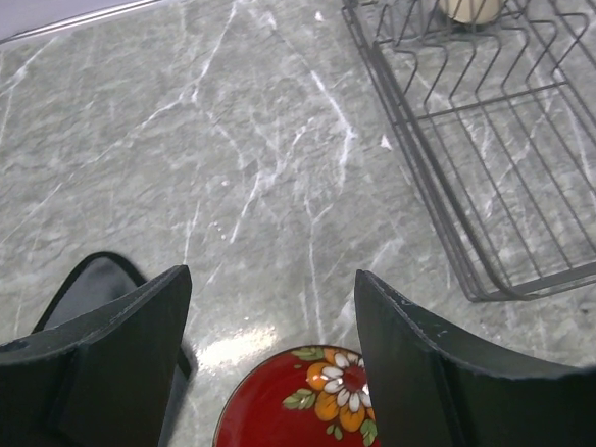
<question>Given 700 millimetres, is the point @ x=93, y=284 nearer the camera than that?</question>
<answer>yes</answer>
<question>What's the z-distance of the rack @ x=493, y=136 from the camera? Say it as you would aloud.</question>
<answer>four hundred forty-three millimetres</answer>
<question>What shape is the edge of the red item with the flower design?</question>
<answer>Its visible edge is curved and rounded.</answer>
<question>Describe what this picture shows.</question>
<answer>A gripper's two dark fingers are over a grey marbled surface with a red item decorated with a flower, a dark flat object with a black rim, and a metal wire rack.</answer>
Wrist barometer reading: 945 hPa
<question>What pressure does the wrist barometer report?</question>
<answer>945 hPa</answer>
